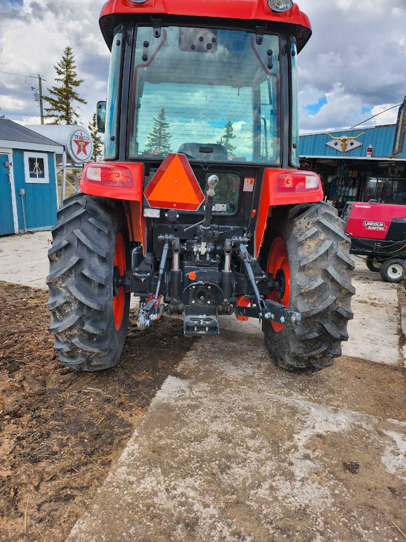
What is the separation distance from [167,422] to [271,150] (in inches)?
86.0

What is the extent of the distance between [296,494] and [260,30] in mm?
3148

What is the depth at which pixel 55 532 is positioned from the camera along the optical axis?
1.70 meters

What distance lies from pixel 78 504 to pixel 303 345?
1822 millimetres

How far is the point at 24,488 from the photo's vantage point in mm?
1930

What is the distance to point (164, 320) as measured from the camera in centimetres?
442

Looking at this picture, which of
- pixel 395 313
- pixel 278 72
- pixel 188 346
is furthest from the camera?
pixel 395 313

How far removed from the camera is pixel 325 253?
2715 millimetres

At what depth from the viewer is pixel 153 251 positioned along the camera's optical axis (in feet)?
10.8

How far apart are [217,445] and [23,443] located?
3.85 feet

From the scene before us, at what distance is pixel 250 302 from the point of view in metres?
3.22

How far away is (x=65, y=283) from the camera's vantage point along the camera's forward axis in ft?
8.59

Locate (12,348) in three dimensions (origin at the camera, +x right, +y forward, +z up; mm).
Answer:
(-1810, 3535, -735)

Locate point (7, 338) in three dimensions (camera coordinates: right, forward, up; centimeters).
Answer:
(-198, 376, -69)

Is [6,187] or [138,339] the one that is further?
[6,187]

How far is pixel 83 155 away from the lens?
567 inches

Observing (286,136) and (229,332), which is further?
(229,332)

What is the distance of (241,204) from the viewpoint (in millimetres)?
3188

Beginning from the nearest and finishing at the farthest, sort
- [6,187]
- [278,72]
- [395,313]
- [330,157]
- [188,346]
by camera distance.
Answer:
[278,72]
[188,346]
[395,313]
[6,187]
[330,157]

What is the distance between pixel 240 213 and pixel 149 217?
0.78 m

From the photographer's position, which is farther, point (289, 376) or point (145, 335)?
point (145, 335)

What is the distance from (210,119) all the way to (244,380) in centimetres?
212

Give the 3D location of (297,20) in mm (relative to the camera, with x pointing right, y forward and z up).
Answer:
(705, 2785, 1869)
